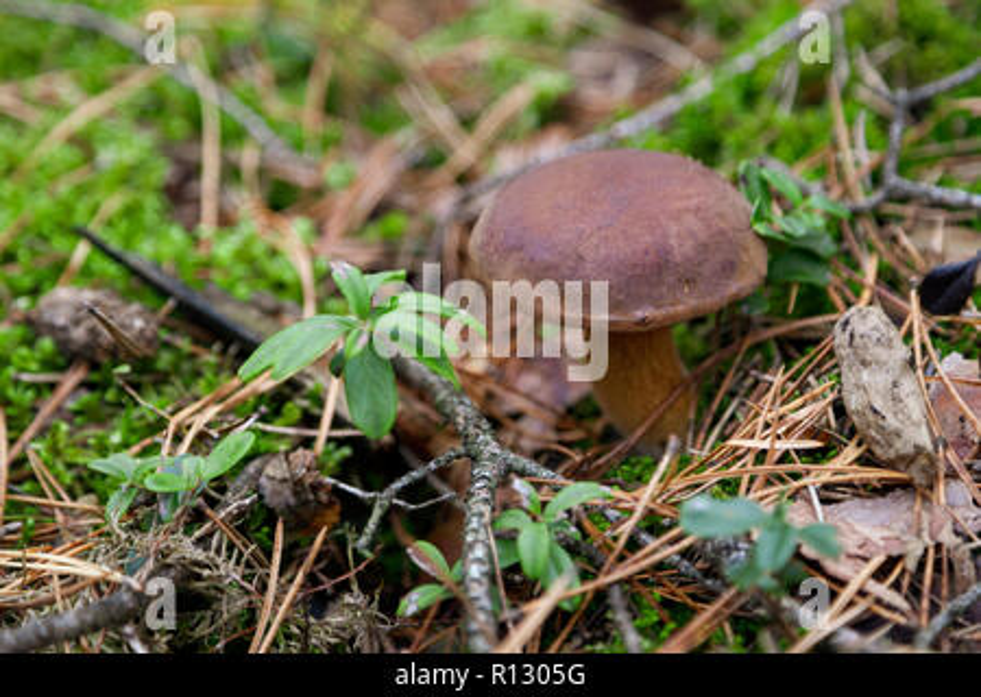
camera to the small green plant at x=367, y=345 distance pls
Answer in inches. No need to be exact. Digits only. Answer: 9
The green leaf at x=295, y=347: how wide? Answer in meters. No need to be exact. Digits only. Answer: 0.01
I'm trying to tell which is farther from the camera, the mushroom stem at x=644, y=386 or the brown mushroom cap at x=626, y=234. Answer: mushroom stem
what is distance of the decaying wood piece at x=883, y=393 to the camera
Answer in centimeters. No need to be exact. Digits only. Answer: 23
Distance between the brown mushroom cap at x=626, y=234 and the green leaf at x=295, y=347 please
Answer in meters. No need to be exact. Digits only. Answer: 0.08
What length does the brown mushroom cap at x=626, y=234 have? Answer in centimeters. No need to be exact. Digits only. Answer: 7
